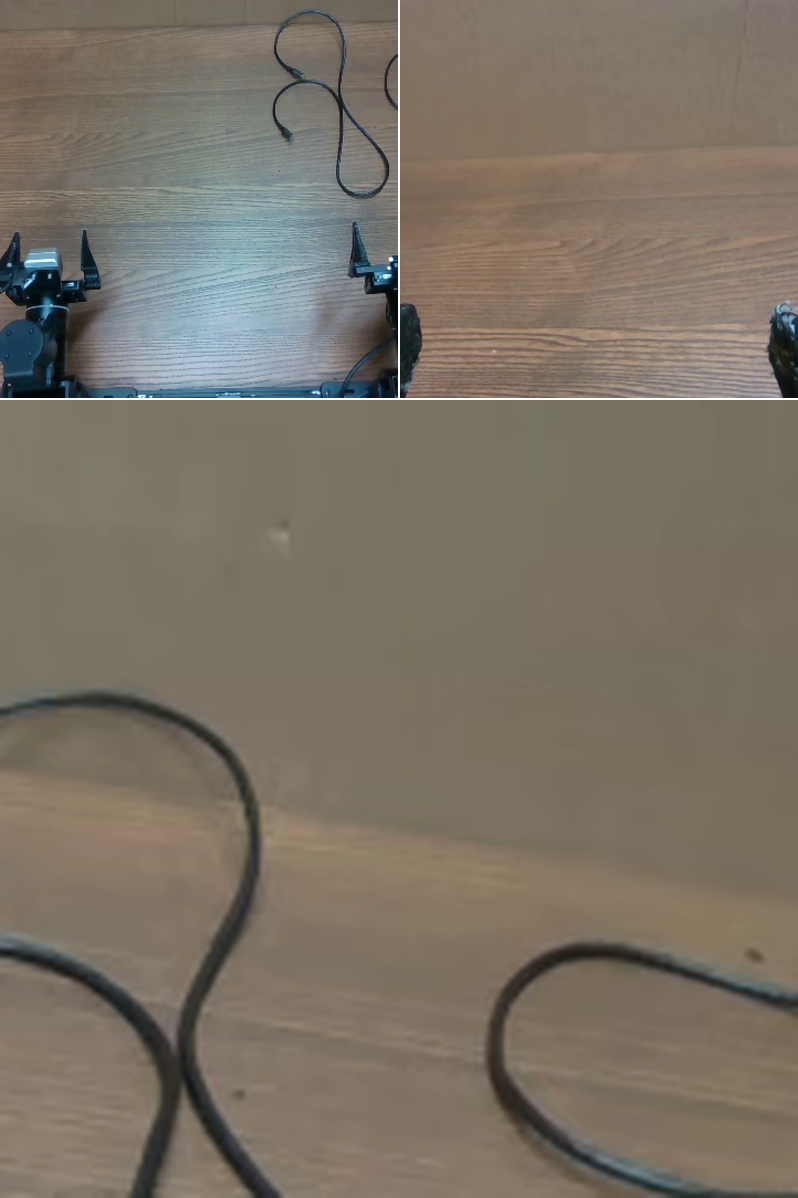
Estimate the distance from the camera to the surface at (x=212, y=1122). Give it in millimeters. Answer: Close to 433 mm.
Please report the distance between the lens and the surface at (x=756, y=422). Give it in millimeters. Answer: 595 mm, roughly.
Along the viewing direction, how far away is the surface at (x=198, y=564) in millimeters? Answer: Close to 600 mm.
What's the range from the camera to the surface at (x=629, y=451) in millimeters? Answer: Roughly 596 mm from the viewpoint.
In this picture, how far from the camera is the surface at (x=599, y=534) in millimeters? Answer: Approximately 607 mm.
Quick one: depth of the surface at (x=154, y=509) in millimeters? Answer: The surface at (x=154, y=509) sits about 591 mm away.
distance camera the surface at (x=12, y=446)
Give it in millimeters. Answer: The surface at (x=12, y=446) sits about 579 mm away.
